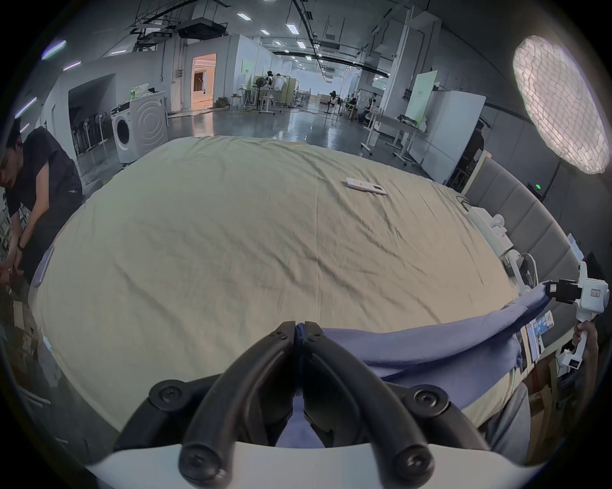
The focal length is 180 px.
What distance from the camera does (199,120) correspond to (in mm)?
3390

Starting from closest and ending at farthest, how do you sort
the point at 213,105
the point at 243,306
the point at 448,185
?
1. the point at 243,306
2. the point at 448,185
3. the point at 213,105

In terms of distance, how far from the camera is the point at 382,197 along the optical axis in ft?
1.906

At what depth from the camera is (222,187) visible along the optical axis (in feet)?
1.513

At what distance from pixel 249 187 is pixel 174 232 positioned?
0.785 ft

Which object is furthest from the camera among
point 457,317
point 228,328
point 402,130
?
point 402,130

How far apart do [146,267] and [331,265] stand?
361mm

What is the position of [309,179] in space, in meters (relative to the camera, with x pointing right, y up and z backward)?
(0.013, 0.217, -0.567)

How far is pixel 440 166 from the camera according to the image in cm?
233.5

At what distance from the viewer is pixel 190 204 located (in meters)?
0.392

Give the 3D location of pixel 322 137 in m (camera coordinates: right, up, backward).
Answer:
(0.313, 2.045, -3.028)

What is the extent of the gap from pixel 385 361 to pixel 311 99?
7.695m

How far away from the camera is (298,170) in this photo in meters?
0.600

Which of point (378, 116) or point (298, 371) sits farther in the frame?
point (378, 116)

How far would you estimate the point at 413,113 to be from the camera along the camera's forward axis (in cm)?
280.5

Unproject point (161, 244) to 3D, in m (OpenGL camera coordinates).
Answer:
(-0.298, 0.003, -0.296)

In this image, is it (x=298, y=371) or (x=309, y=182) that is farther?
(x=309, y=182)

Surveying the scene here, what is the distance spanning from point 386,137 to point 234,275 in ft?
19.461

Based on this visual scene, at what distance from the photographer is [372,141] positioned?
3.214 metres

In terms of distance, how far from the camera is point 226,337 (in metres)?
0.216

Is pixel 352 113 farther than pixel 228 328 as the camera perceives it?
Yes

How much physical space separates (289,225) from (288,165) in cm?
34.1

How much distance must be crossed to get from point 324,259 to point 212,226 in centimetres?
24.5
